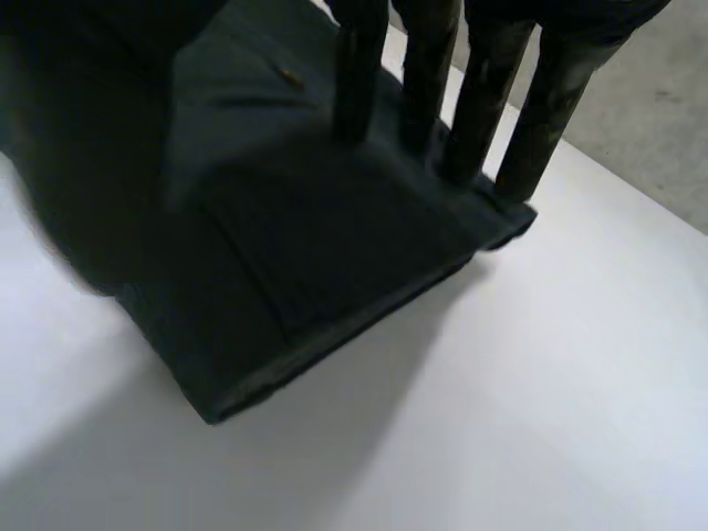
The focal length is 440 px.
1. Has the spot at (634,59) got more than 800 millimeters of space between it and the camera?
No
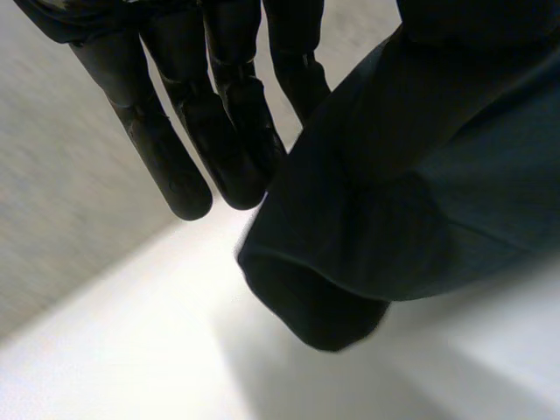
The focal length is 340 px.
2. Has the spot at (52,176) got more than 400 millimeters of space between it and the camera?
Yes
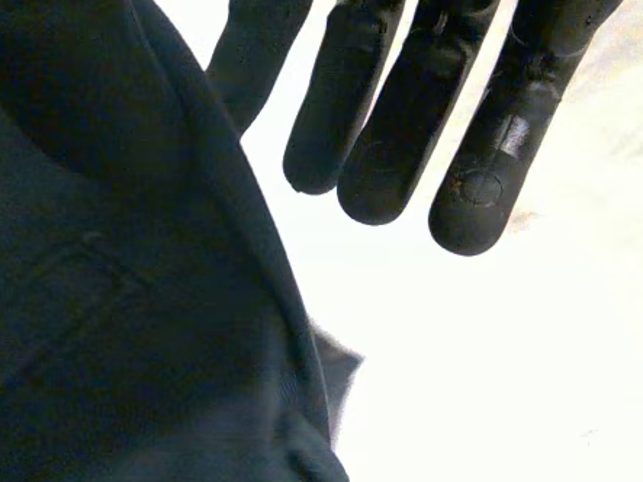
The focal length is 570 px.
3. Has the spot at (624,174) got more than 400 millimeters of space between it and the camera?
Yes
